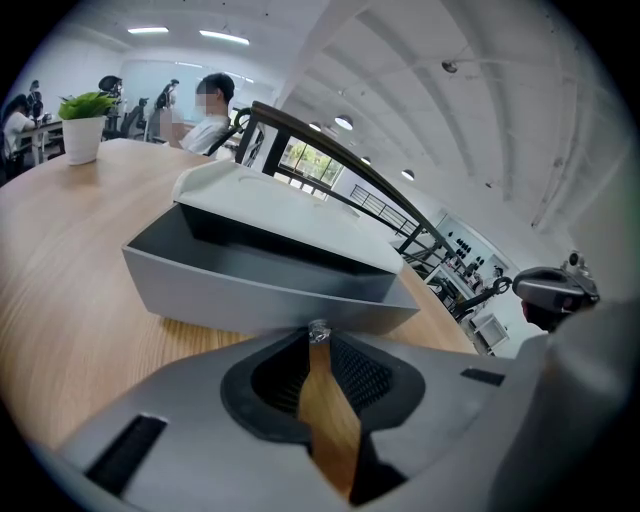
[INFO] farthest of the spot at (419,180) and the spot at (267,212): spot at (419,180)
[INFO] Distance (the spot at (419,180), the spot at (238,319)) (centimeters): 735.8
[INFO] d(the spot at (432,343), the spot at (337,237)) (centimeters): 28.0
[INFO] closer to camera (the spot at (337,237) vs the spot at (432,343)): spot at (337,237)
